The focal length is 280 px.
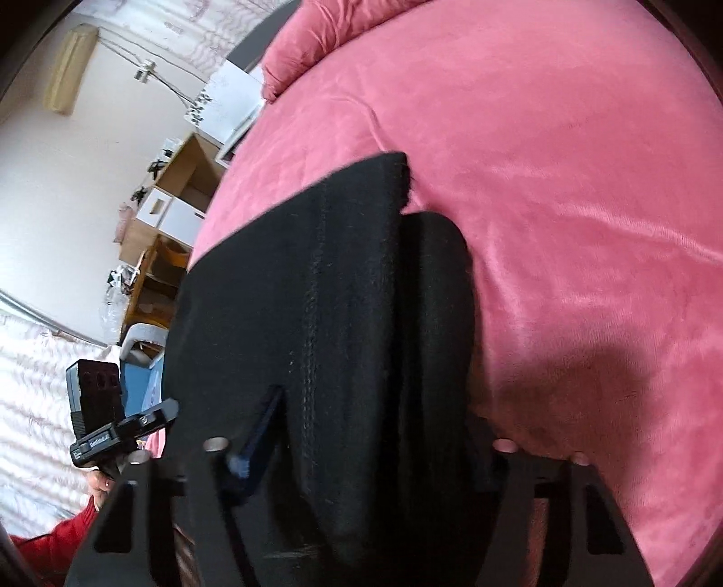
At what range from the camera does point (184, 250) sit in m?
1.349

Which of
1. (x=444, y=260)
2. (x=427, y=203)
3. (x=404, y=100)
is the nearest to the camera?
(x=444, y=260)

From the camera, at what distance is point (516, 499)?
48 mm

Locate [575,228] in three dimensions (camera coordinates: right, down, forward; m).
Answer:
(0.091, -0.036, 0.087)

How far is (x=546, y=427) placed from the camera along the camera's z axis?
73 mm

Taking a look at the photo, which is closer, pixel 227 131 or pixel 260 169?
pixel 260 169

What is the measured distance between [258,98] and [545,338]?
6.529 ft

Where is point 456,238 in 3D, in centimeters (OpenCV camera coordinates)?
(4.2, -3.3, 11.3)

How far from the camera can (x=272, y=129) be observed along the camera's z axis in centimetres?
46.3

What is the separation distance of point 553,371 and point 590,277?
0.133 ft

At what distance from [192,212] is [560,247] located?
1808mm

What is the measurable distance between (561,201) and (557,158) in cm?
2.9

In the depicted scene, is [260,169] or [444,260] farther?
[260,169]

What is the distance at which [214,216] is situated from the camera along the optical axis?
466mm

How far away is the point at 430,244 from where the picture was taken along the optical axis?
112 millimetres

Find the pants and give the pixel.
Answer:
[326,280]

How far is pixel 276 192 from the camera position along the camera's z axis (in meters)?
0.271

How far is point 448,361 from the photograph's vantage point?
0.309ft
